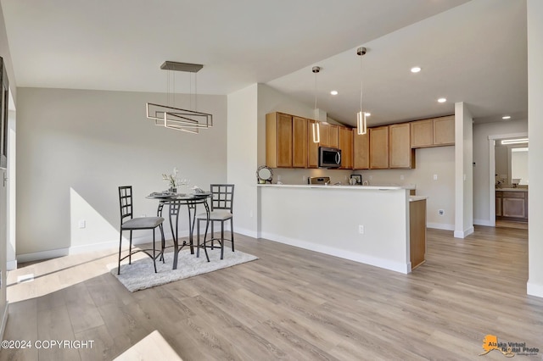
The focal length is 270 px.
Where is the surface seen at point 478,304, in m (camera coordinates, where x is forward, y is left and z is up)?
(2.39, -1.80, -1.08)

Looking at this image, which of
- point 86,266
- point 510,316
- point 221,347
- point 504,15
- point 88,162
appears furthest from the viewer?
point 88,162

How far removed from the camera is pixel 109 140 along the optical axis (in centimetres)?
429

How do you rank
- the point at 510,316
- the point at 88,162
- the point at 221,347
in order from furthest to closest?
the point at 88,162 > the point at 510,316 > the point at 221,347

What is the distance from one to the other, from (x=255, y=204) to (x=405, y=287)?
2.85 meters

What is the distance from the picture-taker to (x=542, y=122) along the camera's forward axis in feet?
8.08

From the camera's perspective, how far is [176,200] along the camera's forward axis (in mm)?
3354

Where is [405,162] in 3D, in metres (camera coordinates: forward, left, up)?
(6.23, -3.03, 0.41)

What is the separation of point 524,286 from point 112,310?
3.93 m

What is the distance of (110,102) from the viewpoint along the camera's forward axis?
429 centimetres

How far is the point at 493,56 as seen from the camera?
3574mm

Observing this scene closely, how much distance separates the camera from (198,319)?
2172mm

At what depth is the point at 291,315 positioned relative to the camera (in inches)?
87.4

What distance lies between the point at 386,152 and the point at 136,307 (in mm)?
5910

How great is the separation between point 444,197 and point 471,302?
4.15m

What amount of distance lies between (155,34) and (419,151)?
585cm

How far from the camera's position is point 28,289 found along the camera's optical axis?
2.77 metres

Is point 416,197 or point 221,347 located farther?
point 416,197

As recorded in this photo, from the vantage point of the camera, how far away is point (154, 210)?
4770 mm

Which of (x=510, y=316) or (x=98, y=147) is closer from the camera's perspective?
(x=510, y=316)

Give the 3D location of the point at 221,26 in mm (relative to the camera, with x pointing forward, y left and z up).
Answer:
(2824, 510, 1582)

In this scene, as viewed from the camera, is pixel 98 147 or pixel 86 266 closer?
pixel 86 266

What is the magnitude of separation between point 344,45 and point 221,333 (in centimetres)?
345
